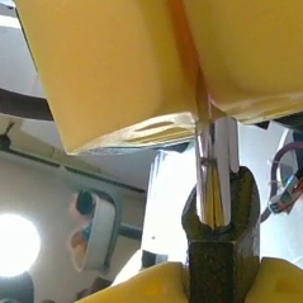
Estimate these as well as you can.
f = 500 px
[request] what is distance of the dark-headed metal key at pixel (214, 227) to the camera
[reply] ~8 cm
[request] depth of the spot at pixel (41, 56)
[reply] ~7 cm
[request] Is it more than 3 cm from the camera to the spot at pixel (294, 97)? (yes/no)
[reply] yes
[request] Let me know the depth of the spot at pixel (23, 108).
[reply] ~14 cm
[request] Order the spot at pixel (33, 187) and the spot at pixel (83, 236) by distance to the camera: which is closest?
[reply] the spot at pixel (83, 236)
[request] What's the extra depth of the spot at pixel (89, 207) beyond the spot at pixel (151, 231)?
[reply] ~112 cm
